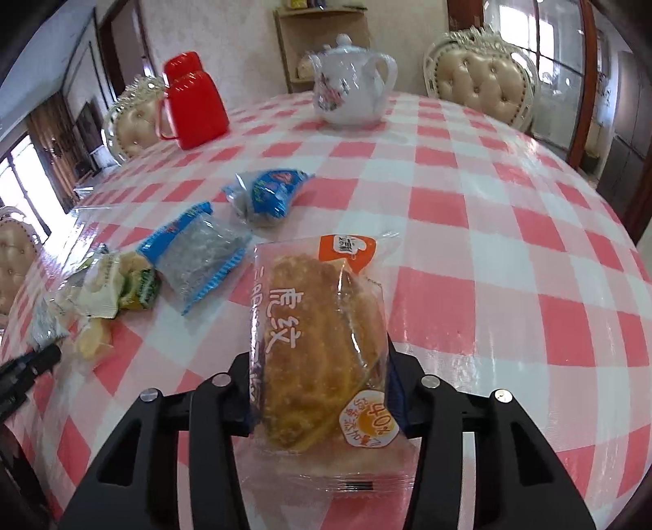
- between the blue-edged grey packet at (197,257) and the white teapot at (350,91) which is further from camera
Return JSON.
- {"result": "white teapot"}
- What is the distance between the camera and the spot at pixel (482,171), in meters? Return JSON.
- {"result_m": 0.246}
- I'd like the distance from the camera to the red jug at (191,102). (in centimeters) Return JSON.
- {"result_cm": 38.2}
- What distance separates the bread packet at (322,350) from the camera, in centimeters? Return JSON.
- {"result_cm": 8.4}
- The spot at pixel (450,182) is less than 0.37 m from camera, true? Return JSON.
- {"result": true}
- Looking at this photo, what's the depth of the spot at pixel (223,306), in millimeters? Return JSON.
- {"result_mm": 164}
